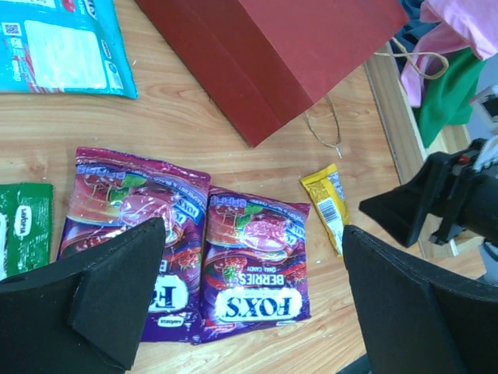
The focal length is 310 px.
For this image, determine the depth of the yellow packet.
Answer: 426 millimetres.
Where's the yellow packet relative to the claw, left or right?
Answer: Right.
